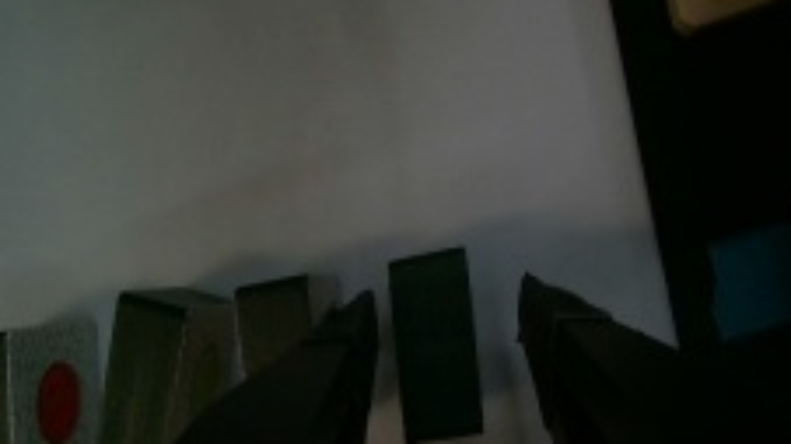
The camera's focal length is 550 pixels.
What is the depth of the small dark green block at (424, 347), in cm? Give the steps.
Real size ≈ 2.2 cm
Opposite edges: (395, 350), (475, 342)
Size in the image = √((475 − 395)² + (350 − 342)²) = 80 px
Distance from the camera = focal length × real size ÷ size in the image = 550 × 2.2 ÷ 80 = 15.1 cm
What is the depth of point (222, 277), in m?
0.185
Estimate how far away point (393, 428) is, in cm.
17.9
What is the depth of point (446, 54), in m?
0.180
